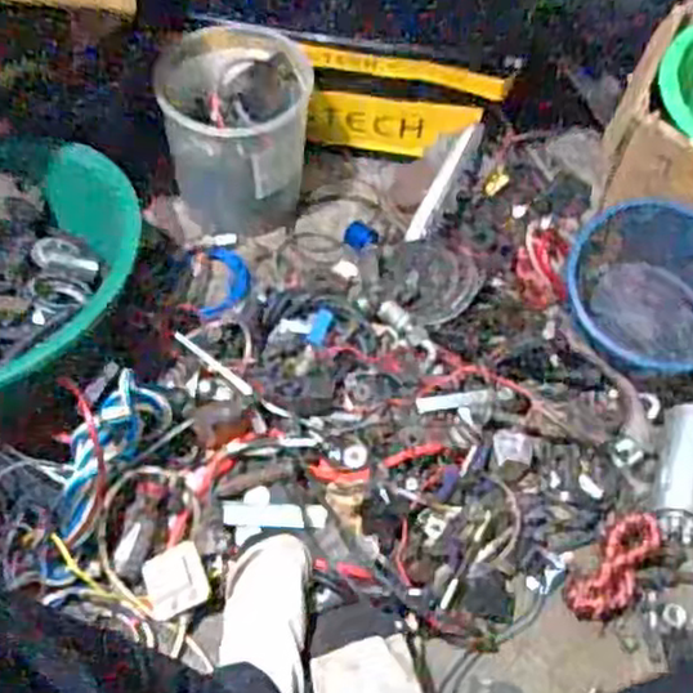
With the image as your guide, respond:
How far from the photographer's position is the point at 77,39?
0.96 m

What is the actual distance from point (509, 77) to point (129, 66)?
0.43 meters

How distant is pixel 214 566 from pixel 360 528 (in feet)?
0.46

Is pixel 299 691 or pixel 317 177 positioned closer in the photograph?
pixel 299 691

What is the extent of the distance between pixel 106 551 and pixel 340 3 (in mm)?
655

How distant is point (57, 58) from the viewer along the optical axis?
956 mm

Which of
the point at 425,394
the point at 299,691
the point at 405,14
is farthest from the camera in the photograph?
the point at 405,14

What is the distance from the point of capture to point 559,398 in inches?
36.63

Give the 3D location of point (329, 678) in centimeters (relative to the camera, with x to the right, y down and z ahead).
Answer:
(-1.4, 25.7, 65.4)

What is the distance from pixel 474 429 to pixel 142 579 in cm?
35.4

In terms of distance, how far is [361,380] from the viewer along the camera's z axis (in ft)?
3.01

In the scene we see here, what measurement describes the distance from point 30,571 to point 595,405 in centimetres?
58.6

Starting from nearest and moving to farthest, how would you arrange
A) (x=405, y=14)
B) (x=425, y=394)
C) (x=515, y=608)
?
(x=515, y=608) < (x=425, y=394) < (x=405, y=14)

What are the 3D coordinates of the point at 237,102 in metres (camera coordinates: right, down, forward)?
(-0.121, -0.260, 0.992)

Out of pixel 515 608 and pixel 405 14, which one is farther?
pixel 405 14

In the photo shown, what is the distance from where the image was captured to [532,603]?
0.81 m

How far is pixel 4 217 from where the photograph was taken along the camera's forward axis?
928 mm

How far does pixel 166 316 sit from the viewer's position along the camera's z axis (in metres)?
0.94

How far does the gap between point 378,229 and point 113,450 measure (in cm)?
45.7

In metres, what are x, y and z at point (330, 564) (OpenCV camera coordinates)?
(-0.015, 0.196, 0.767)

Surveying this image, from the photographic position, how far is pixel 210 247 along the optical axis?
3.404 ft

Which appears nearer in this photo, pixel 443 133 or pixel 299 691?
pixel 299 691

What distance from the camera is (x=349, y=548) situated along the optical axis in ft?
2.58
